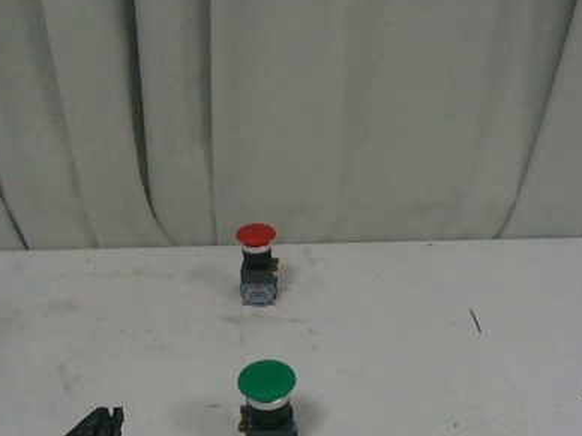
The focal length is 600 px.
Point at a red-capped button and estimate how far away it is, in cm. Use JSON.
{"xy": [252, 235], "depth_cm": 56.6}
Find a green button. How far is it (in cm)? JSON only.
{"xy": [266, 381], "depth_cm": 38.3}
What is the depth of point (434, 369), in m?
0.509
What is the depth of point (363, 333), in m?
0.554
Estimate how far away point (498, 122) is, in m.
0.608
